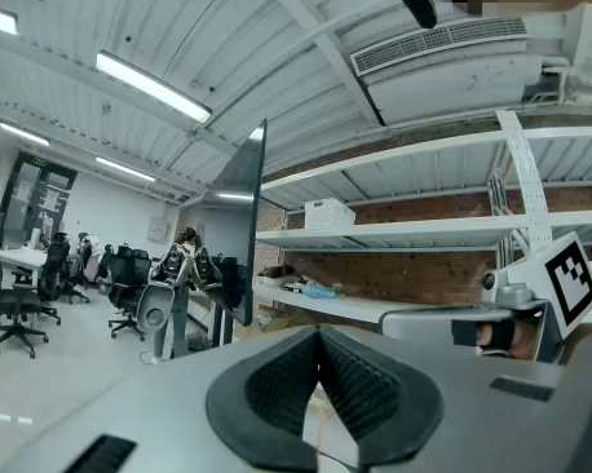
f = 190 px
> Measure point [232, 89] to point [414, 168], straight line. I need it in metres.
1.873 m
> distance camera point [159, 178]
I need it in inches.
151.0 in
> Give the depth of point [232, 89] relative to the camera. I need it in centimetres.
168.3 cm
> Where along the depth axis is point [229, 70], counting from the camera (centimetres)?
144.6 cm
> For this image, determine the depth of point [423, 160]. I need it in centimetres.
92.2 cm
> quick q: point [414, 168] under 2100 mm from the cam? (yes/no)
yes
